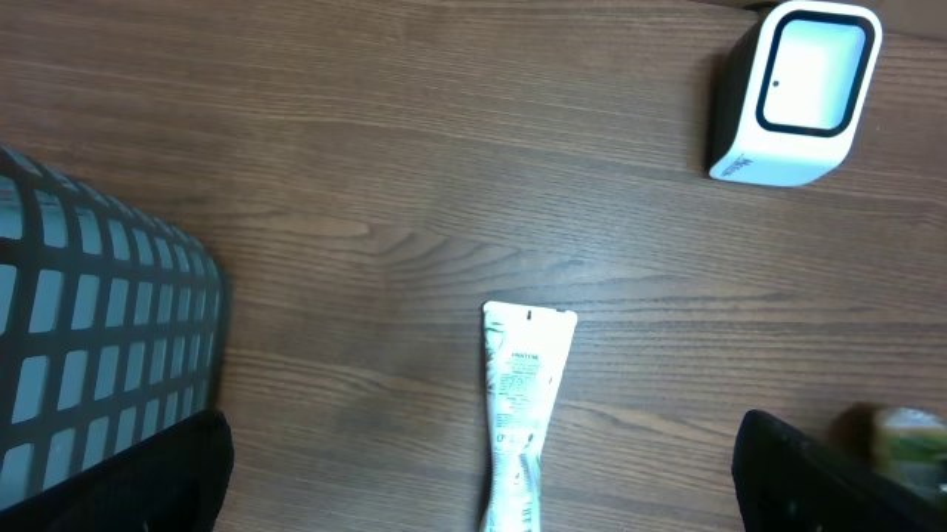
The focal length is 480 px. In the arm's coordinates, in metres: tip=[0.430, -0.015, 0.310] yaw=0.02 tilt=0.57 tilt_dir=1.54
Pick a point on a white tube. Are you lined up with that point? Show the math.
White tube: at (527, 331)
Spot straight below the gripper: (461, 348)
Error right in the image: about 0.054 m
Error up in the image: about 0.016 m
Image right, in the arm's axes = (cos(yaw), sin(yaw)) = (cos(0.02), sin(0.02)) = (1.000, 0.020)
Image up, in the arm's axes = (-sin(yaw), cos(yaw)) = (-0.020, 1.000)
Move = error right * image right + error up * image up = 0.054 * (1.000, 0.020) + 0.016 * (-0.020, 1.000) = (0.054, 0.017) m
New position = tip + move = (0.430, -0.015) + (0.054, 0.017) = (0.484, 0.002) m
Length of the move = sqrt(0.054^2 + 0.017^2) = 0.057 m
Lined up (within 0.02 m)? 0.057 >= 0.02, so no
